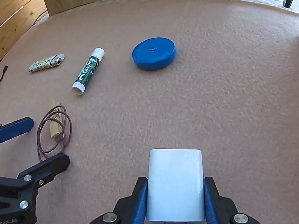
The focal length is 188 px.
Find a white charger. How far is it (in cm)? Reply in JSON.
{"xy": [175, 185], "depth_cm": 10.7}
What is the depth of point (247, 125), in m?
0.150
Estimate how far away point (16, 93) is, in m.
0.236
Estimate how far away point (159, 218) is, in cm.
9.8
